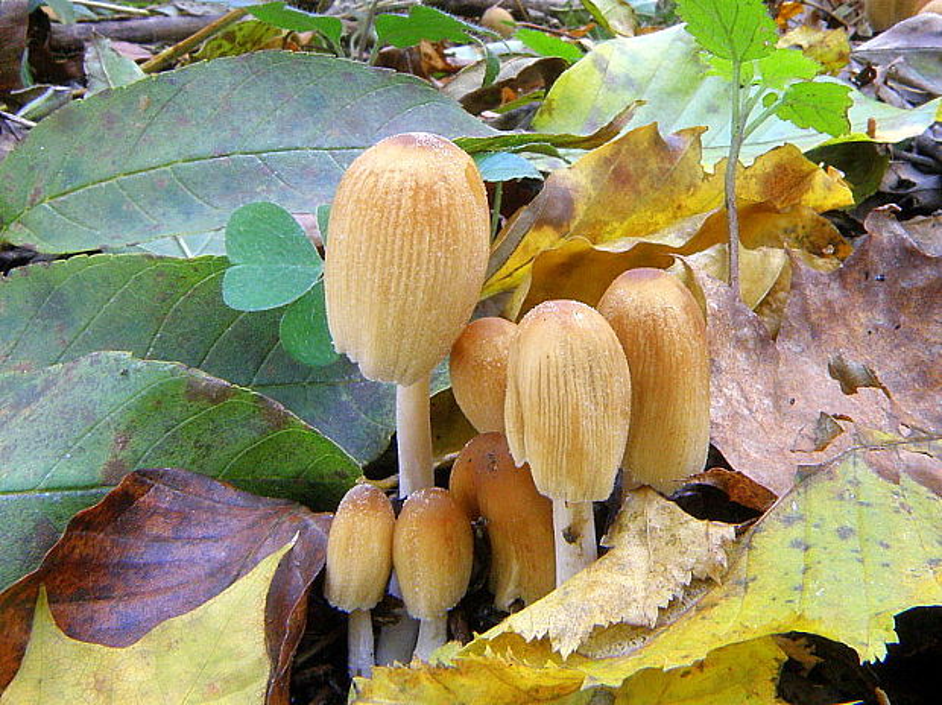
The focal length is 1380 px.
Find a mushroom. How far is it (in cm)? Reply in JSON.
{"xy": [406, 272], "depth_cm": 16.2}
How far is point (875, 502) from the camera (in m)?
0.169
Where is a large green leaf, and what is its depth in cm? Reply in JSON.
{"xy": [689, 98], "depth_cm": 27.9}
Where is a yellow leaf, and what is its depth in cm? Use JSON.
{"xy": [628, 573], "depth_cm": 16.6}
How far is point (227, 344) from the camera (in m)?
0.205
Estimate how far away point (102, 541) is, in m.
0.177
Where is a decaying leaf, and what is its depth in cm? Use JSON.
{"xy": [828, 360], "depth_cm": 20.1}
